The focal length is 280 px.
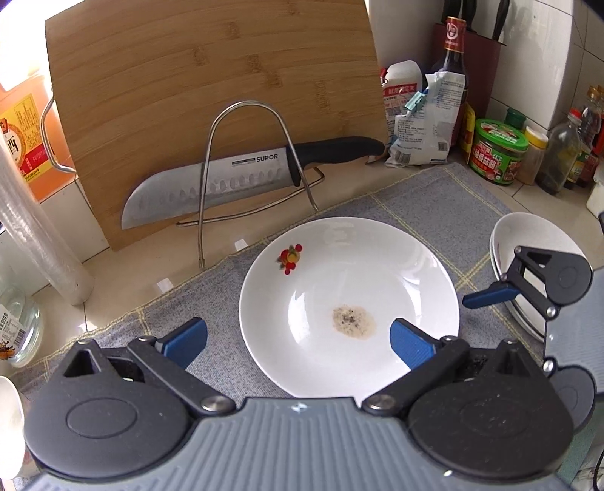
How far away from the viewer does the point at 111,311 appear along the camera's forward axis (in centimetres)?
24.7

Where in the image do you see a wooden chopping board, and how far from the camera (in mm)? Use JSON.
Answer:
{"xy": [211, 83], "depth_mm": 210}

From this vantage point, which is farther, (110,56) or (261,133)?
(261,133)

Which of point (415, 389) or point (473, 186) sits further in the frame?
point (473, 186)

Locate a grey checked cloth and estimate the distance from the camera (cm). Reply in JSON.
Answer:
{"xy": [211, 302], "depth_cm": 25.3}

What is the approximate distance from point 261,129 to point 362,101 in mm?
134

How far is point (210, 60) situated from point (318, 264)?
0.218 m

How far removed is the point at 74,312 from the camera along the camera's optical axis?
245 mm

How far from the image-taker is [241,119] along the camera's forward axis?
0.237 m

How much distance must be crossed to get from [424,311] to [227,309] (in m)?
0.176

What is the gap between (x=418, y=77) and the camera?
1.131 ft

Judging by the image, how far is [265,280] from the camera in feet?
0.795

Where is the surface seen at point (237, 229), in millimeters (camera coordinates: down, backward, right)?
(-28, -313, -69)

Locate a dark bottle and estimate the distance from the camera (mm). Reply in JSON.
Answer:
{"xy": [454, 60], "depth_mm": 297}

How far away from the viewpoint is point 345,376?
199 millimetres

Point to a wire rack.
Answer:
[210, 156]

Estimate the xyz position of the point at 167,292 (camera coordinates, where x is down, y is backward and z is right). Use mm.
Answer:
(38, -260, -132)

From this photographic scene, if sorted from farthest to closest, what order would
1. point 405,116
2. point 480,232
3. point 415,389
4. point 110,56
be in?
point 405,116 → point 480,232 → point 110,56 → point 415,389

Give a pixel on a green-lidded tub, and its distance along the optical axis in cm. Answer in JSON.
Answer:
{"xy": [498, 151], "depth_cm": 32.7}

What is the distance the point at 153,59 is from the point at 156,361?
236mm

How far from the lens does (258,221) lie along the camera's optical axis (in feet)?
1.052

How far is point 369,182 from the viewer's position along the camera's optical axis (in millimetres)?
365

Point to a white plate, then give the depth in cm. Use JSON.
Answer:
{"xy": [351, 287], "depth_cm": 25.2}
